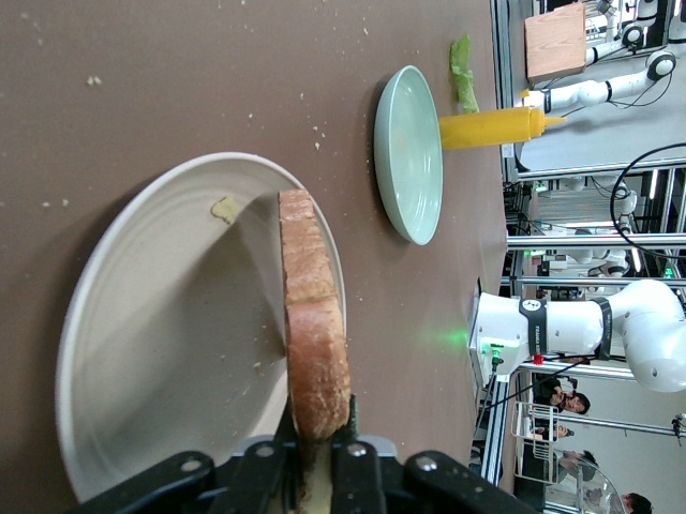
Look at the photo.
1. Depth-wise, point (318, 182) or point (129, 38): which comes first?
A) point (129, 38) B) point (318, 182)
A
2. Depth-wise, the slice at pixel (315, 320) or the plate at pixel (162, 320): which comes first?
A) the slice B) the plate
A
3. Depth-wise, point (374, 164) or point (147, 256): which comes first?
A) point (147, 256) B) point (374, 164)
A
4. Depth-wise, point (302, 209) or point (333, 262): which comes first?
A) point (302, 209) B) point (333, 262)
A
